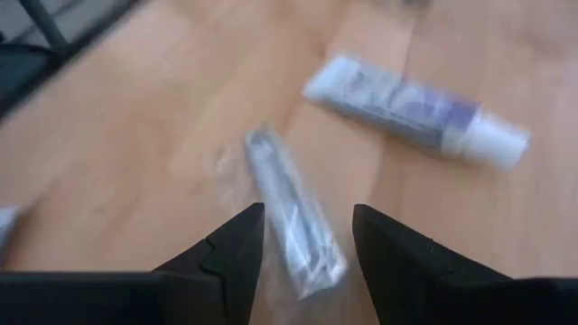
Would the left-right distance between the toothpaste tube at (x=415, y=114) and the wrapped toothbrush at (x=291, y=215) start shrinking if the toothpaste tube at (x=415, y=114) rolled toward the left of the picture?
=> yes
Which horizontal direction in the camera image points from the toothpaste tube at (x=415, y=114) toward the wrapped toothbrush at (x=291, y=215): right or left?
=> left
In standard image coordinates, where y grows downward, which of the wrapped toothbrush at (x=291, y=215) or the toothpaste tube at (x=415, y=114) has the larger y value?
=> the wrapped toothbrush
